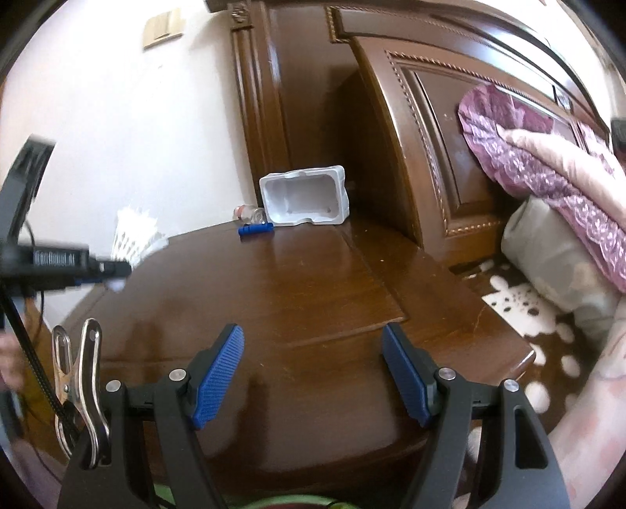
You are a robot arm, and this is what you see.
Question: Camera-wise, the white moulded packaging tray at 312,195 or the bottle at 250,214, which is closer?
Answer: white moulded packaging tray

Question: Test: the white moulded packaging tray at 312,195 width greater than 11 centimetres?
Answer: no

